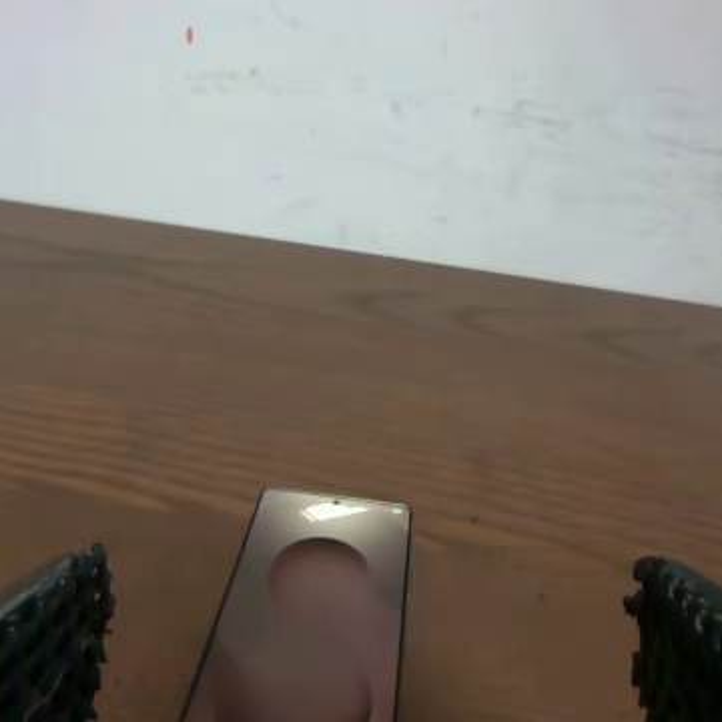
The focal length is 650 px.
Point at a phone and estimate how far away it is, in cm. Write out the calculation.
Location: (299, 660)
Endpoints: (223, 604), (403, 620)
Span in pixels = √((403 − 223)² + (620 − 604)²) = 181 px
True span ≈ 7.7 cm
Depth = focal length × true span / span in pixels = 650 × 7.7 / 181 = 27.7 cm
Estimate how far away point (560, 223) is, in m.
0.591
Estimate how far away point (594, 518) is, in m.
0.352
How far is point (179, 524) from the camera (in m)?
0.311
